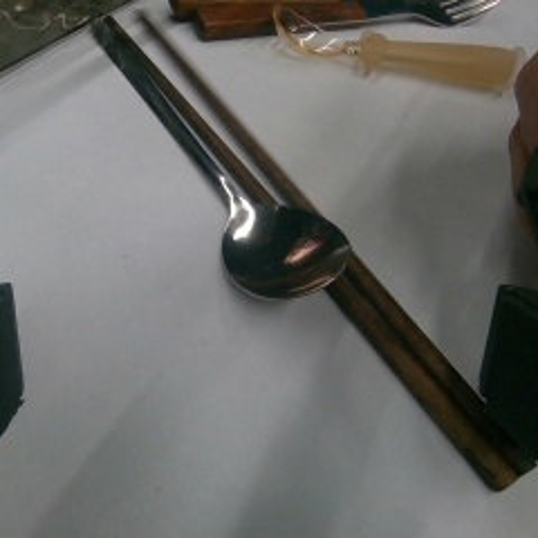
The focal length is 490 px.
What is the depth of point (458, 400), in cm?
14.2
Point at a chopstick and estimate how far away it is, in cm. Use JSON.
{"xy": [449, 400], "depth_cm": 14.2}
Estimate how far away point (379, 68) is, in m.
0.246
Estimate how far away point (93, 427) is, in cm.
12.7
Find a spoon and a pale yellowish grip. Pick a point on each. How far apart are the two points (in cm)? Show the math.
Spoon: pixel (288, 252), depth ≈ 15.4 cm
Pale yellowish grip: pixel (474, 66), depth ≈ 23.9 cm
Gap in the image plane ≈ 14.3 cm
Depth gap = 23.9 − 15.4 = 8.5 cm
Straight-line distance = √(gap in the image plane² + depth gap²) = √(14.3² + 8.5²) = 16.6 cm
